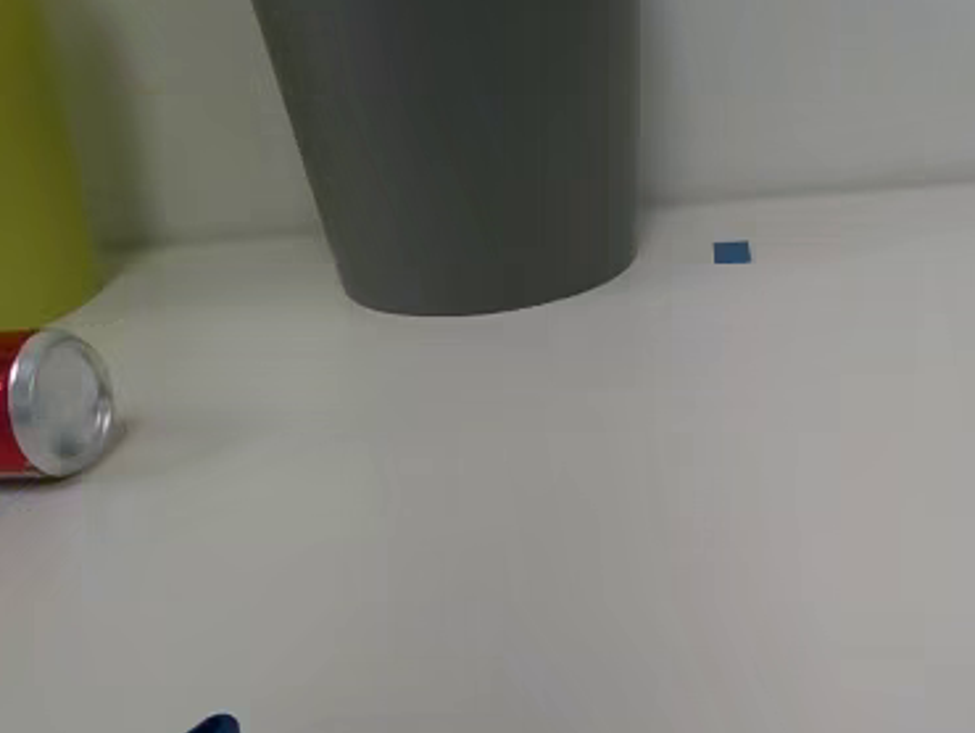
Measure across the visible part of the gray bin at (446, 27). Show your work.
Real size ≈ 17.0 cm
Opposite edges: (262, 38), (639, 16)
Size in the image = √((639 - 262)² + (38 - 16)²) = 378 px
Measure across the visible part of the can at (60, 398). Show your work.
Real size ≈ 5.3 cm
Opposite edges: (60, 330), (60, 481)
Size in the image = 481 - 330 = 151 px
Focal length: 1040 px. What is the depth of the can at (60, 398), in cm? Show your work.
Depth = focal length × real size / size in the image = 1040 × 5.3 / 151 = 36.5 cm
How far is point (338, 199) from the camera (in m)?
0.482
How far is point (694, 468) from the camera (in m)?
0.341
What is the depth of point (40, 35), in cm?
51.3
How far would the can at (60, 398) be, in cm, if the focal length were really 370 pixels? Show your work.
Depth = focal length × real size / size in the image = 370 × 5.3 / 151 = 13.0 cm
